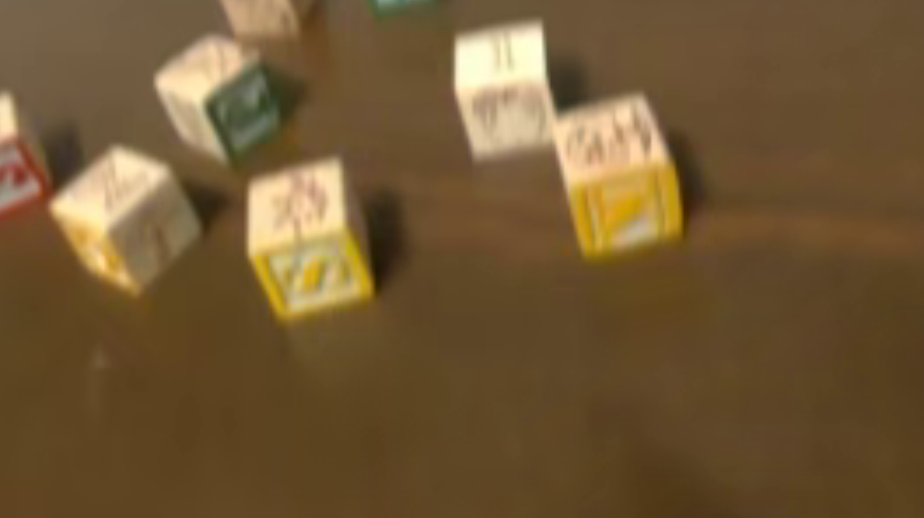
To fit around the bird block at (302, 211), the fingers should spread 3.3 cm.
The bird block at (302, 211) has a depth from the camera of 33.0 cm.
